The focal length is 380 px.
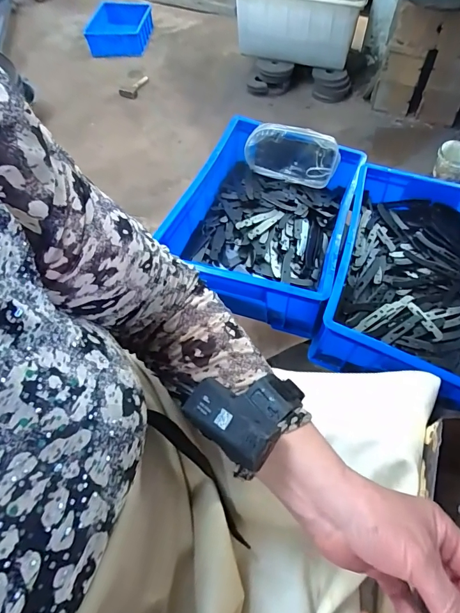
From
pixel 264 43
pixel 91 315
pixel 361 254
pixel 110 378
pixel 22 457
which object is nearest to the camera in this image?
pixel 22 457

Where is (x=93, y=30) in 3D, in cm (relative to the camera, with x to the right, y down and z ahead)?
(-82.3, -167.4, 218.8)

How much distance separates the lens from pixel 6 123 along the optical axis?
0.602ft

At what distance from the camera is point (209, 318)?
33.4cm

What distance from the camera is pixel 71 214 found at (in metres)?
0.228

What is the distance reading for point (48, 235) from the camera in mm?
213

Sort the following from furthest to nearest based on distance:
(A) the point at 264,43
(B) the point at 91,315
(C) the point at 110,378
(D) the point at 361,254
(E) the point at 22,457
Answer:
(A) the point at 264,43
(D) the point at 361,254
(B) the point at 91,315
(C) the point at 110,378
(E) the point at 22,457

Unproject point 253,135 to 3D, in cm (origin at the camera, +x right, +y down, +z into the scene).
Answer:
(4.9, -35.5, 74.1)

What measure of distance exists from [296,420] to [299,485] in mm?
43

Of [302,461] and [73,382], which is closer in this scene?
[73,382]

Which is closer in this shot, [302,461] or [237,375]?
[302,461]

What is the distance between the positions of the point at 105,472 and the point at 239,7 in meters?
2.272

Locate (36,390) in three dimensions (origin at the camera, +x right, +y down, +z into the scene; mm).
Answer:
(-96, 40, 212)

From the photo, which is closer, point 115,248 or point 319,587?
point 115,248

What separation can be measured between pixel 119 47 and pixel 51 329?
2.637 meters

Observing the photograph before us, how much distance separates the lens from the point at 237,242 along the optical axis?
71.5cm

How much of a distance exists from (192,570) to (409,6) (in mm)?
2210

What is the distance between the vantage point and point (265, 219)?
2.409 ft

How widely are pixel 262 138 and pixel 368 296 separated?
387 mm

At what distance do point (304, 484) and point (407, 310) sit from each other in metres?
0.460

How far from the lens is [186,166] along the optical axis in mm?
1825

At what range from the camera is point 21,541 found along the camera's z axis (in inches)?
8.14

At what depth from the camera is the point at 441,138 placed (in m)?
1.780
